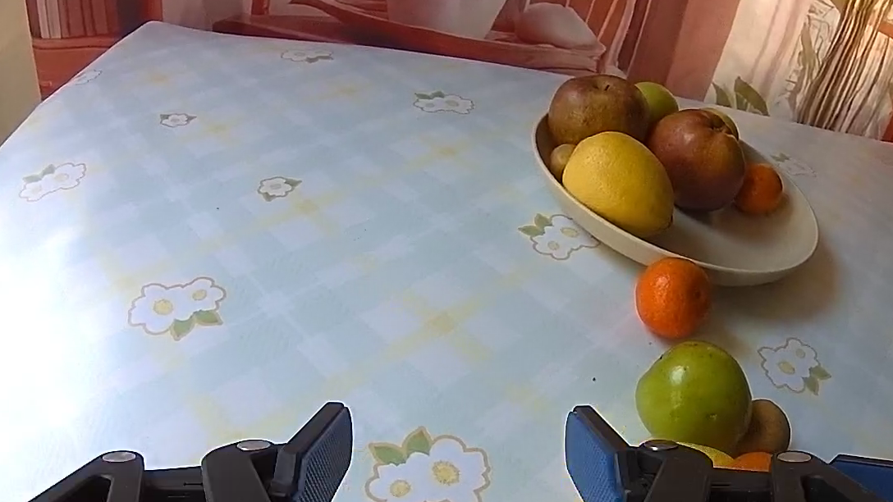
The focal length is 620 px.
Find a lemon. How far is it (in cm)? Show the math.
Pixel: (616, 177)
Endpoints: (575, 149), (672, 214)
Apparent size = √((672 - 575)² + (214 - 149)²) = 117 px
Real size ≈ 6.3 cm
Distance = focal length · real size / apparent size = 620 · 6.3 / 117 = 33.4 cm
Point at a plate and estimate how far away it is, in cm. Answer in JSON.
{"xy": [748, 244], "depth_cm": 35.7}
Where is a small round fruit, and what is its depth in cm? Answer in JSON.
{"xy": [671, 296], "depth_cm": 27.0}
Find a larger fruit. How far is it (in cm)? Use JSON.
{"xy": [694, 396], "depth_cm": 21.4}
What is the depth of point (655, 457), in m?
0.102
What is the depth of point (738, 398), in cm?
21.5
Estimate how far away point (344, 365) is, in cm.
25.0
